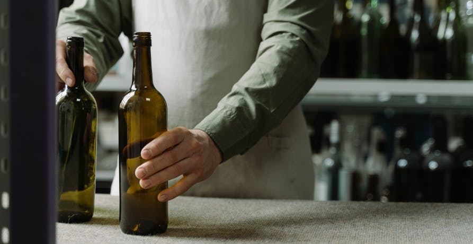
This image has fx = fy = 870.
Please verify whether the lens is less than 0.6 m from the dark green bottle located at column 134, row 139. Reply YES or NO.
NO

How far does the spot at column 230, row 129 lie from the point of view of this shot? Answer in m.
1.58

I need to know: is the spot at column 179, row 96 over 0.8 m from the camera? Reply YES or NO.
YES

